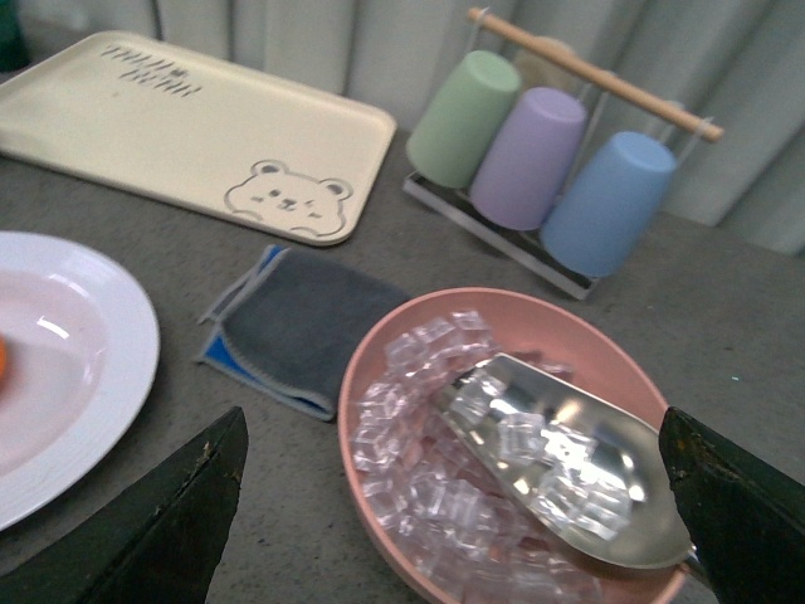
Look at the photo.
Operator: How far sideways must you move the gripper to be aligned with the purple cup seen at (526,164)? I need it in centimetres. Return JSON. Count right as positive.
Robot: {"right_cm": 9.4}
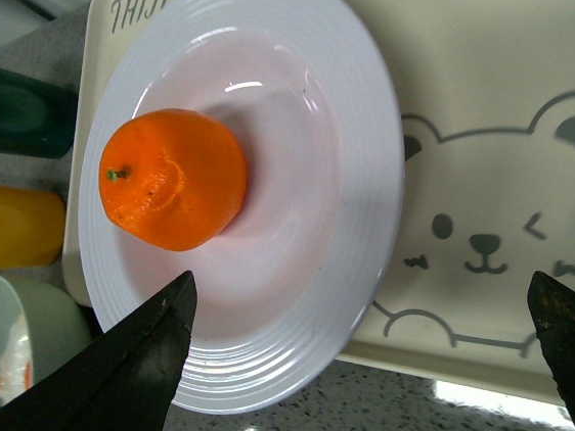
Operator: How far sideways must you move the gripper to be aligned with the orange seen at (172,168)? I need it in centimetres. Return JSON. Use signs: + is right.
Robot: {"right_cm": -7.5}
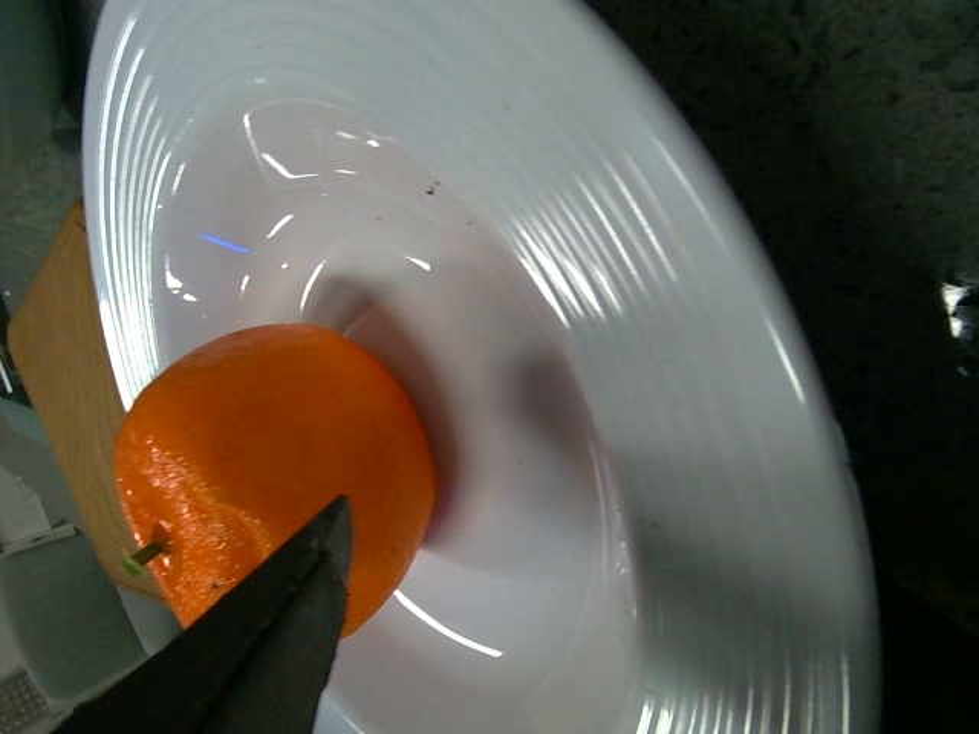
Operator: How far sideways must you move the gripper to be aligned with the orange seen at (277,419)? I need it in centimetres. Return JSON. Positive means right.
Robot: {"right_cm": -4.9}
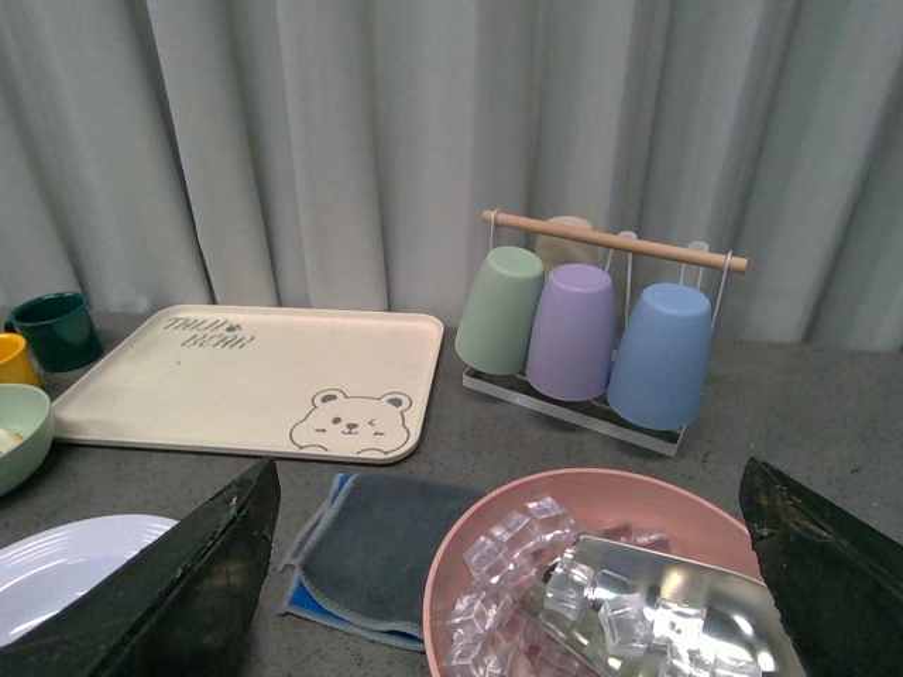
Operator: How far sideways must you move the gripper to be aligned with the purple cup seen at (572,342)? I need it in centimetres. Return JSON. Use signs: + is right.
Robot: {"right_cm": 9.2}
